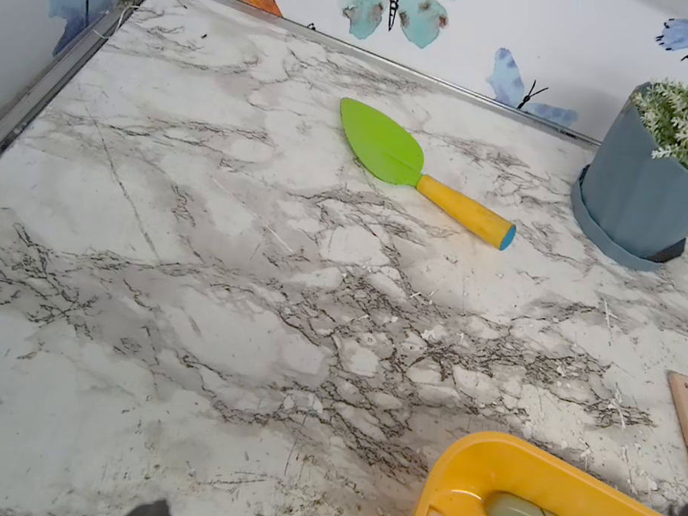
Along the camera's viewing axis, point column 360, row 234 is 43 cm out.
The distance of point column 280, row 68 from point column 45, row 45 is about 22 cm.
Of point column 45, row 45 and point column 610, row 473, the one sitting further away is point column 45, row 45.
